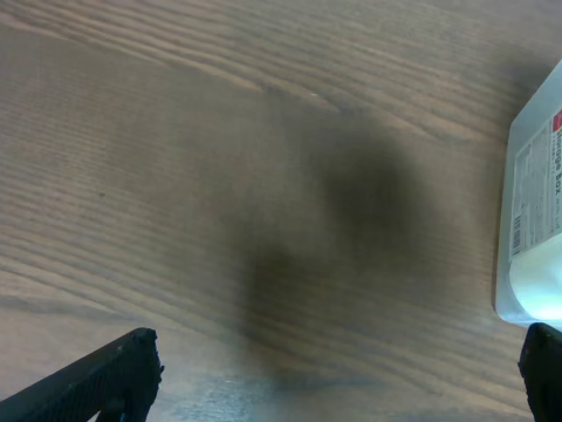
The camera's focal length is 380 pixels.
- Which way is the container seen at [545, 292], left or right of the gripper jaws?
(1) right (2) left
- 1
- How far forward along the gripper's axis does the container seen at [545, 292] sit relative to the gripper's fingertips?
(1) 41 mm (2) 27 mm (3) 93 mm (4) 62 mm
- 3
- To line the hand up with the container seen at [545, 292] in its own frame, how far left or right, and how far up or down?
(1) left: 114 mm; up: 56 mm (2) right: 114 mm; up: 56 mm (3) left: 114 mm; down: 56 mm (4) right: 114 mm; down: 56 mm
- 4
